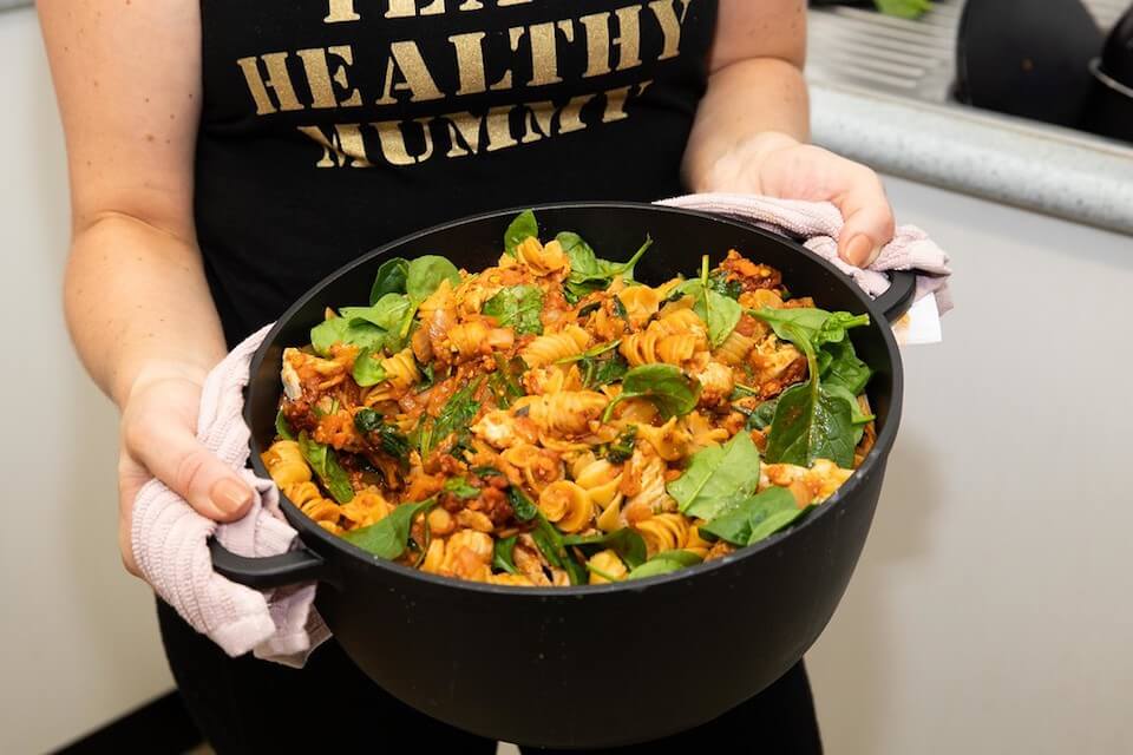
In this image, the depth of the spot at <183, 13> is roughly 861 mm.
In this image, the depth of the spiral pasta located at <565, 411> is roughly 736 mm.
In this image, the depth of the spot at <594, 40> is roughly 901 mm.
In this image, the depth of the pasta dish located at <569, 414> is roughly 736 mm.
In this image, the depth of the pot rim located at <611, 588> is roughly 645 mm.
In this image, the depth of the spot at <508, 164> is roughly 946 mm.
